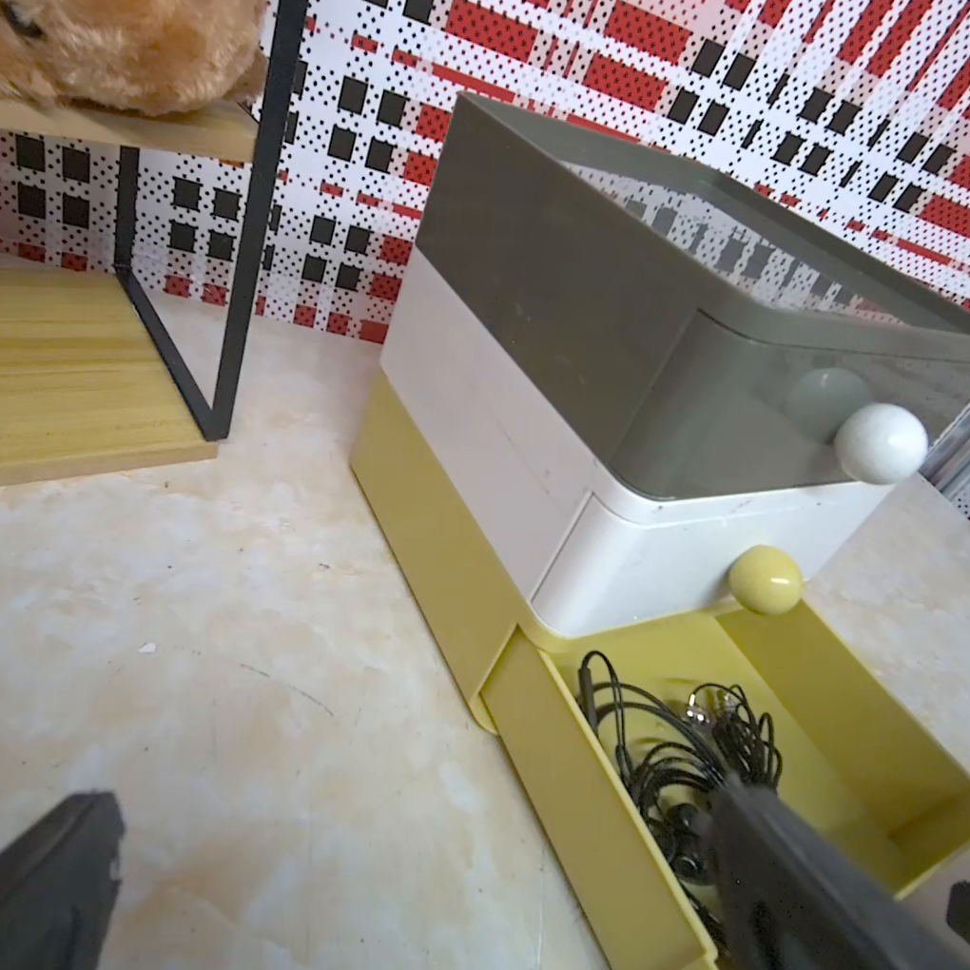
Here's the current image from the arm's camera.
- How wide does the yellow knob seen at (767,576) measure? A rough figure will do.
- Around 3 centimeters
